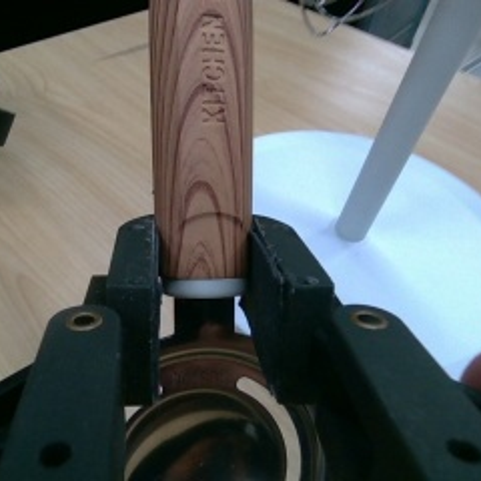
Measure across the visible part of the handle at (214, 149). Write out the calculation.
Actual size ≈ 2.2 cm
Endpoints: (153, 149), (251, 149)
Size in pixels = 251 - 153 = 98 px
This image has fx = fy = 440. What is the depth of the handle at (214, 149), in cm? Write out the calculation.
Depth = focal length × actual size / size in pixels = 440 × 2.2 / 98 = 9.9 cm
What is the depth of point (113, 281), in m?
0.076
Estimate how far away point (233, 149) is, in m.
0.095
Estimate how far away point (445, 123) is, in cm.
37.4
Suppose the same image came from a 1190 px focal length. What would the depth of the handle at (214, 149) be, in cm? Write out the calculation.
Depth = focal length × actual size / size in pixels = 1190 × 2.2 / 98 = 26.7 cm
